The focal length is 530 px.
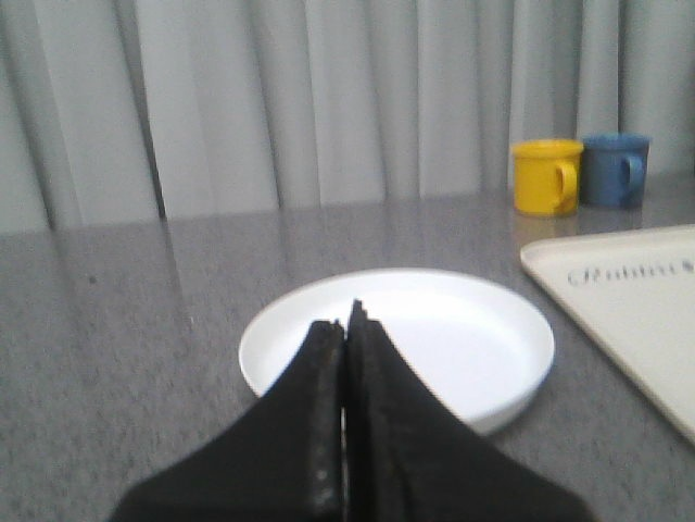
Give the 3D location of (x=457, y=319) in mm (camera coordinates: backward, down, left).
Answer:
(-370, 57, -76)

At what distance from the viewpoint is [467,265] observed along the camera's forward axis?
1.554ft

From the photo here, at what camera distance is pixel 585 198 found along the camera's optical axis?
0.617m

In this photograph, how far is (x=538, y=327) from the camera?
31.9cm

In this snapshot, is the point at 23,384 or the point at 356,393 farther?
the point at 23,384

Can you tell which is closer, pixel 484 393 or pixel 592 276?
pixel 484 393

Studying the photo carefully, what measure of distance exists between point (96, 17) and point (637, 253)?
2.108 feet

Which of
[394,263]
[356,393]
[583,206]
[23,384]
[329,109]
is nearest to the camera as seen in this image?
[356,393]

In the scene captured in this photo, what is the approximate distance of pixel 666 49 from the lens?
671 mm

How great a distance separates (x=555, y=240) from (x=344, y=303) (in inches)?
9.24

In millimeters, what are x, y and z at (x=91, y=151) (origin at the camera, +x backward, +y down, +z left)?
(-690, -109, 330)

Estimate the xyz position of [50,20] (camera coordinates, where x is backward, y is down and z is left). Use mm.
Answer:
(-639, -258, 355)

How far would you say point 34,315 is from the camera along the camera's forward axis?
0.448 metres

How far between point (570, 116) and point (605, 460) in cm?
57.0

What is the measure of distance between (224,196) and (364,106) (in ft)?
0.723

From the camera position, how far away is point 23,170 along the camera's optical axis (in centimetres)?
69.3

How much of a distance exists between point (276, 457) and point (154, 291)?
0.443 metres

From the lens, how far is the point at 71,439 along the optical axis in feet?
0.932

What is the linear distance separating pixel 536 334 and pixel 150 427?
22.4cm

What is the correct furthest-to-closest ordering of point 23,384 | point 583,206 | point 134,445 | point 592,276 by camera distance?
point 583,206 > point 592,276 > point 23,384 > point 134,445

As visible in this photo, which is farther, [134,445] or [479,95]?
[479,95]

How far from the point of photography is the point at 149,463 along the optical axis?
0.261 metres

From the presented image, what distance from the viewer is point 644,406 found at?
0.269m
